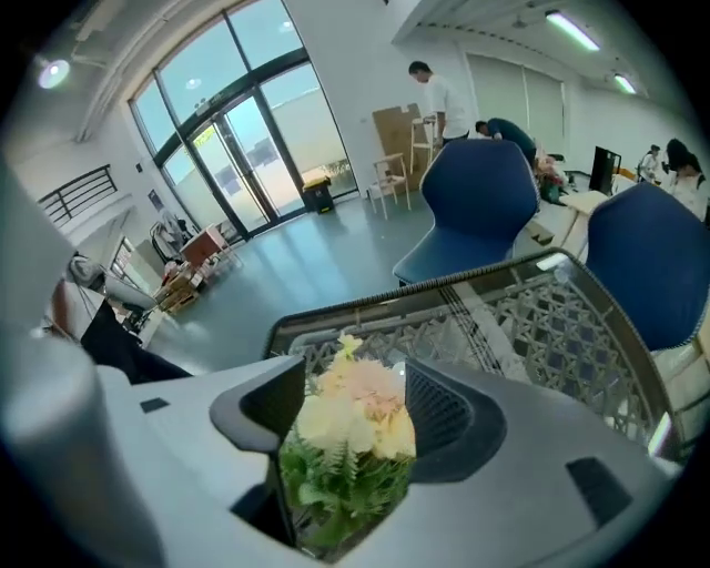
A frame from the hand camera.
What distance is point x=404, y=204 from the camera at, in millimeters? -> 2128 millimeters
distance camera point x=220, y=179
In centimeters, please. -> 237.6 centimeters
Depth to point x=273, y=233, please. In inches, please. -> 116.9 inches
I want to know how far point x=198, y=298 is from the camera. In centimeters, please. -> 230.9 centimeters
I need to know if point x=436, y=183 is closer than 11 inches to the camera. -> no
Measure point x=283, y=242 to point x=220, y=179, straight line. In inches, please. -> 76.5 inches
